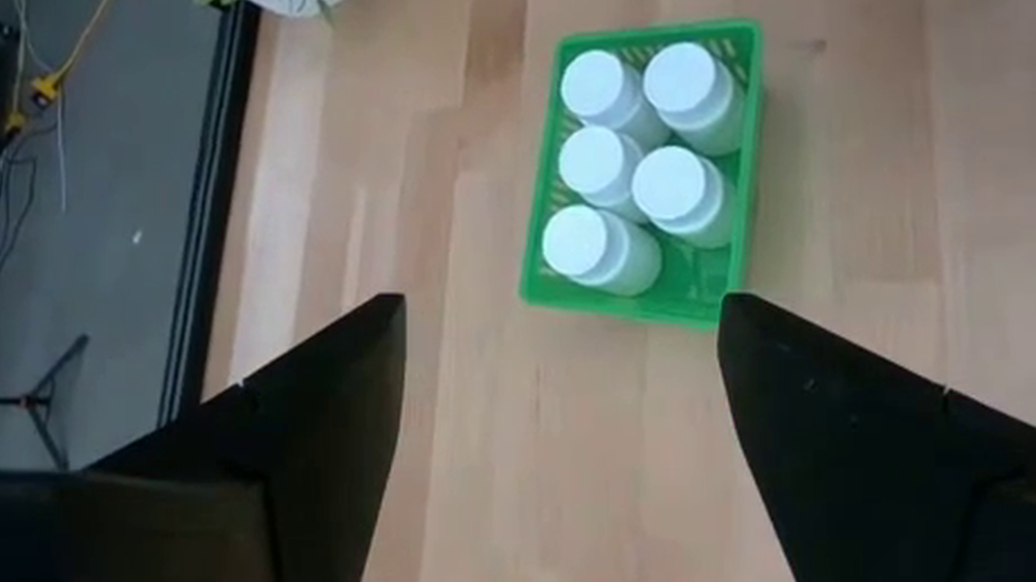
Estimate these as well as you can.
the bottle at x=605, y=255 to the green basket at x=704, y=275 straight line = 7 centimetres.
